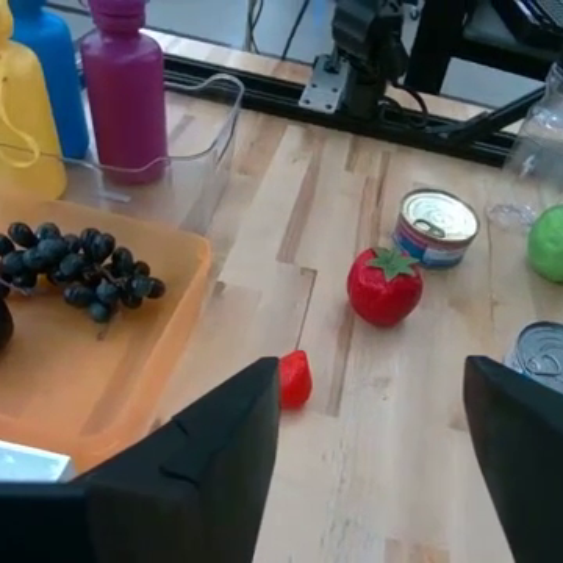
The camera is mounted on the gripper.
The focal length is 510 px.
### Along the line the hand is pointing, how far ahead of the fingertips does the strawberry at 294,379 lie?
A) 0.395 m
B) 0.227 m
B) 0.227 m

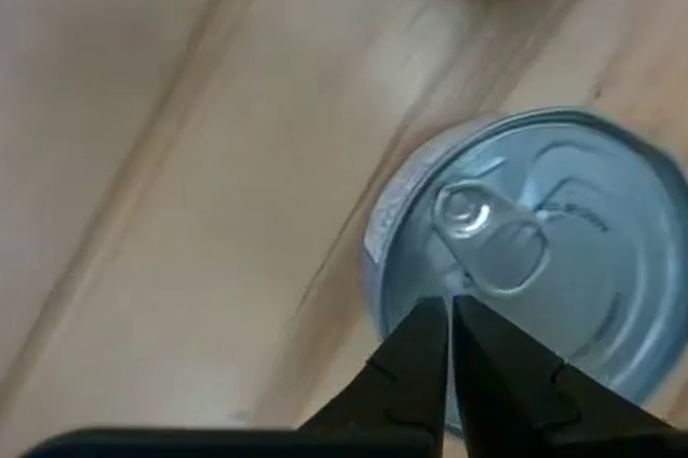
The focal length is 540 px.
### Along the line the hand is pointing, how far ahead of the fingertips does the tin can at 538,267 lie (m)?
0.022 m.

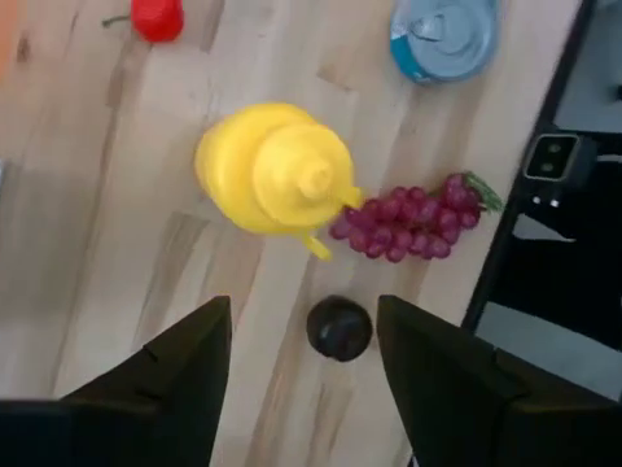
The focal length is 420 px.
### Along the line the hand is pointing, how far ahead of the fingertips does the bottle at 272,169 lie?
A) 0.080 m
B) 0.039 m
A) 0.080 m

